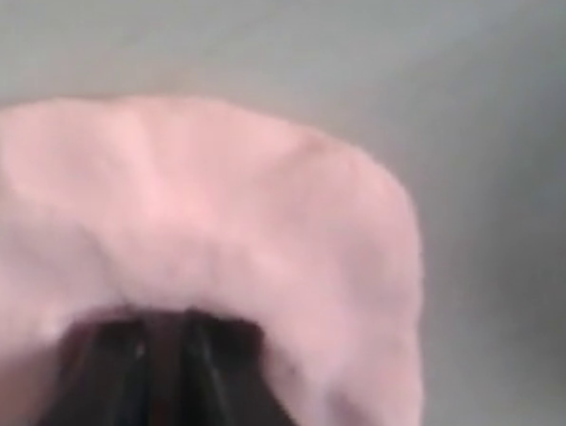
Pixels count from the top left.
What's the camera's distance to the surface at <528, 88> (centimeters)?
~11.5 cm
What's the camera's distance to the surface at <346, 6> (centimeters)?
~11.0 cm
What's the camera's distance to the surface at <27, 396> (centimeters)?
~11.5 cm
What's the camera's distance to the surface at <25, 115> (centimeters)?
~10.9 cm
